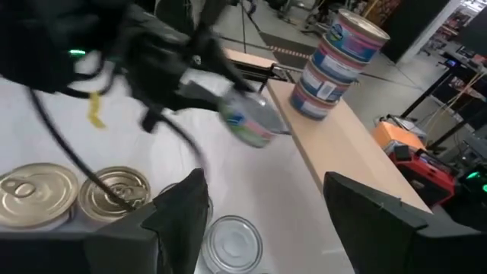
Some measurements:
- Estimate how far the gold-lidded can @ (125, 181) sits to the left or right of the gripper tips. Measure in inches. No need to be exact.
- Roughly 7in to the left.
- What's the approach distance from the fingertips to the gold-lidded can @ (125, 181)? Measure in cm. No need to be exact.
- Estimated 21cm.
